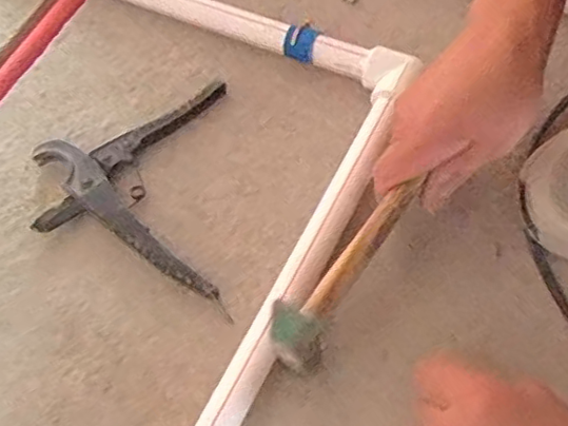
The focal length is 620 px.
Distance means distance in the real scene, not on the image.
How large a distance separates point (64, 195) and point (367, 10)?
31.4 cm

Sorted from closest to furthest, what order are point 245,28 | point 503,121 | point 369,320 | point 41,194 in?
point 503,121, point 369,320, point 41,194, point 245,28

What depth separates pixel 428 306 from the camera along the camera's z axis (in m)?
0.441

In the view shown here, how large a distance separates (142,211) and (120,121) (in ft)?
0.310

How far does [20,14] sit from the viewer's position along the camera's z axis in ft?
1.929

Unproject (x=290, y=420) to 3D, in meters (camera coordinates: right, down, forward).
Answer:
(0.004, 0.136, 0.410)

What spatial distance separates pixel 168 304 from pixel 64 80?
0.772ft

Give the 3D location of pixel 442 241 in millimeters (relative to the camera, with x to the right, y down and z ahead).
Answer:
(116, 21, 458)

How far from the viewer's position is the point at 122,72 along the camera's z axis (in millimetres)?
550

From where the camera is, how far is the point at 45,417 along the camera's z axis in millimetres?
418

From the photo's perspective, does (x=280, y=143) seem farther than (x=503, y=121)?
Yes

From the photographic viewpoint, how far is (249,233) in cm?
47.4

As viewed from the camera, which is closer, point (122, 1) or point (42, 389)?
point (42, 389)

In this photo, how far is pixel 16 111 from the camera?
20.96 inches

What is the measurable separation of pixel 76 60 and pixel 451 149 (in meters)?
0.350

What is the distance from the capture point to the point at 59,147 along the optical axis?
1.629 ft

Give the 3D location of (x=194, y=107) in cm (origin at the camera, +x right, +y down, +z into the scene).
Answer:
(-7.4, -8.8, 51.6)

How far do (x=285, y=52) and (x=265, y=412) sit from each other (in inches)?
11.69

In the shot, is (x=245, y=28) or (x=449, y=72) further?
(x=245, y=28)

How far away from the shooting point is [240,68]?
54.5 cm

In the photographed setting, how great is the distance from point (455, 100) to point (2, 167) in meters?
0.358

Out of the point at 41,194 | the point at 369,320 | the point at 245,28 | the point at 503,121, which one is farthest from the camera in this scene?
the point at 245,28

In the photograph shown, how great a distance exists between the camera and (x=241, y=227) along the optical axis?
477 mm
